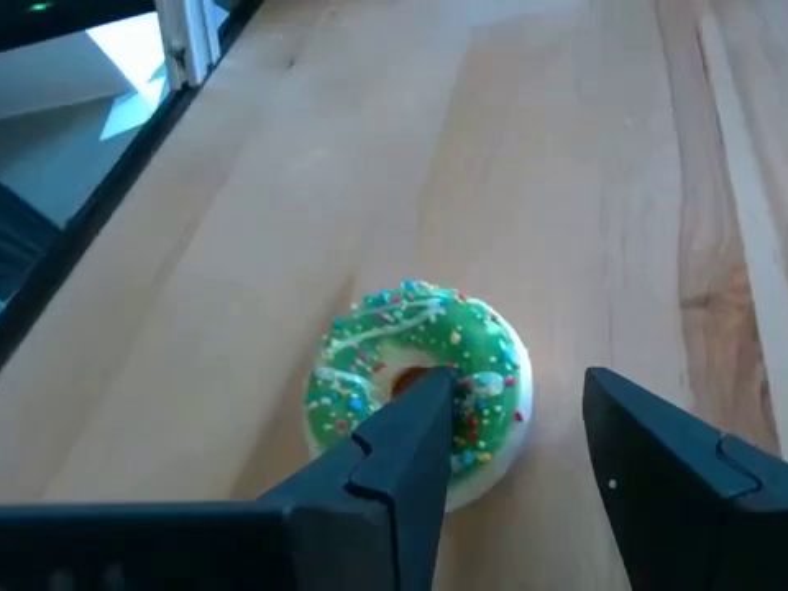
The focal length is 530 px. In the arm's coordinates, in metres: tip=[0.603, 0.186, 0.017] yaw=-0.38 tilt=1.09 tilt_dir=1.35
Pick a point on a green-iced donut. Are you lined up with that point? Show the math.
Green-iced donut: pixel (483, 347)
Where the gripper would land if lowered straight down: (525, 388)
Gap right in the image ≈ -0.007 m
Gap up in the image ≈ 0.008 m
Image right, in the arm's axes = (cos(yaw), sin(yaw)) = (cos(-0.38), sin(-0.38)) = (0.929, -0.371)
Image up, in the arm's axes = (-sin(yaw), cos(yaw)) = (0.371, 0.929)
Move = gap right × image right + gap up × image up = -0.007 × (0.929, -0.371) + 0.008 × (0.371, 0.929) = (-0.004, 0.010) m
New position = tip + move = (0.603, 0.186) + (-0.004, 0.010) = (0.599, 0.196) m
Length of the move = √((-0.004)² + 0.010²) = 0.011 m
Lined up (within 0.02 m)? 0.011 < 0.02, so yes
